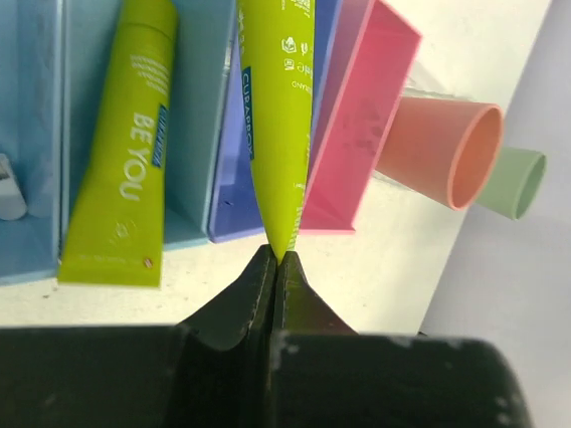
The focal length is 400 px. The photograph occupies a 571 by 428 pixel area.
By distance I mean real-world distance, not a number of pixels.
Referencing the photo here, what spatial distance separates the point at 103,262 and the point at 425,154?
0.234 m

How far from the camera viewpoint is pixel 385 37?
0.311 m

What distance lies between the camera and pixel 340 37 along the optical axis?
26.0cm

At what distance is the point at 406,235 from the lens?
1.924ft

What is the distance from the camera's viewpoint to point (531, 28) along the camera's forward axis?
621mm

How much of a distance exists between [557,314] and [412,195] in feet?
1.216

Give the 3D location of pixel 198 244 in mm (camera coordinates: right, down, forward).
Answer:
(-49, 17, 222)

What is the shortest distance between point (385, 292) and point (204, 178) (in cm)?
46.6

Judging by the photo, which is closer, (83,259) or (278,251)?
(278,251)

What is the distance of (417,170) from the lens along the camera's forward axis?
1.005ft

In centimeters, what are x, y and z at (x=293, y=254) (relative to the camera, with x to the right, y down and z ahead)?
(0.3, 1.3, 13.1)

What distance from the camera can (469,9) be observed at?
0.471 metres

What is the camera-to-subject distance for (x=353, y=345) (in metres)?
0.032

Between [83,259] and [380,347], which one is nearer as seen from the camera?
[380,347]

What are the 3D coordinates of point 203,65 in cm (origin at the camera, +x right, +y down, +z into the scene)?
(-4.2, -7.7, 20.5)

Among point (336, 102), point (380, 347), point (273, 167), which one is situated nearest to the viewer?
point (380, 347)

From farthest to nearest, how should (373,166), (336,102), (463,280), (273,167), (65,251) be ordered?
1. (463,280)
2. (373,166)
3. (336,102)
4. (65,251)
5. (273,167)

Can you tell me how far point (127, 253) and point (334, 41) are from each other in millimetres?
189

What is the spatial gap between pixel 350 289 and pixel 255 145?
1.393 feet

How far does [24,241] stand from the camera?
0.597 feet

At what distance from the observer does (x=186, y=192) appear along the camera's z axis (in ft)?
0.757

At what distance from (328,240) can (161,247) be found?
10.71 inches

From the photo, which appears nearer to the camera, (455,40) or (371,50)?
(371,50)
